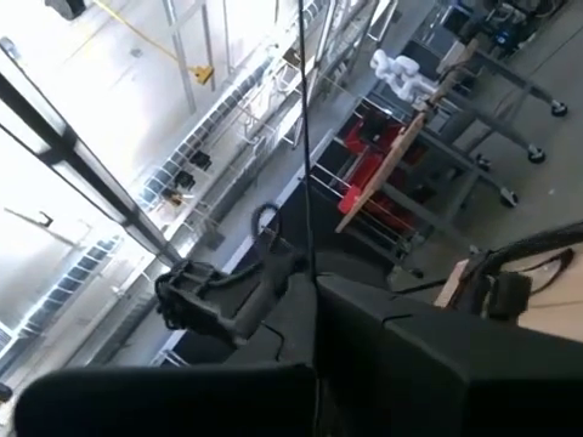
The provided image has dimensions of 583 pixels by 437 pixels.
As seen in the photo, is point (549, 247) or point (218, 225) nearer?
point (549, 247)

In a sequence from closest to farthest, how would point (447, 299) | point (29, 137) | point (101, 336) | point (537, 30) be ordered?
point (447, 299) < point (29, 137) < point (101, 336) < point (537, 30)

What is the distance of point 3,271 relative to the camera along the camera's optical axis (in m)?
3.191

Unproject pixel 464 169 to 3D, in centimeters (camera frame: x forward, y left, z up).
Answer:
(337.5, -146.1, 41.6)

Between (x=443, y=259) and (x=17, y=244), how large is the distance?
12.098ft

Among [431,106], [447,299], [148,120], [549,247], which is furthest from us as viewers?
[148,120]

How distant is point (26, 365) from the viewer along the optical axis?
12.423 ft

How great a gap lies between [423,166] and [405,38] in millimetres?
2129

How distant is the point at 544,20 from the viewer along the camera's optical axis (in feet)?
15.451

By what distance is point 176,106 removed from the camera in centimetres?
396.7

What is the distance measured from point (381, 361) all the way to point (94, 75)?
130.57 inches

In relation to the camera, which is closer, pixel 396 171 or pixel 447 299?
pixel 447 299

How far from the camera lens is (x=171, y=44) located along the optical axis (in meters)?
3.398

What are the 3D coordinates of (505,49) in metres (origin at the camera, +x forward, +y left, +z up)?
(4.789, -2.568, 2.035)

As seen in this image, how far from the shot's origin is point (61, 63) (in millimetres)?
2534

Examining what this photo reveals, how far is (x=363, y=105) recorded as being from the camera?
5.033 meters

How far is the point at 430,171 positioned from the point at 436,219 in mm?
897

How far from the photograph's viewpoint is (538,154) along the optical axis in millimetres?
3143

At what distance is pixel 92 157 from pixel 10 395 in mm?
3189

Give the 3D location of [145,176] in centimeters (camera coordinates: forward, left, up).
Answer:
(396.3, 150.3, 42.8)

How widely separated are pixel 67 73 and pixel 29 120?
1.273 meters

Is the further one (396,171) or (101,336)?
(101,336)

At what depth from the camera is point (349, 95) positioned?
522.0 centimetres
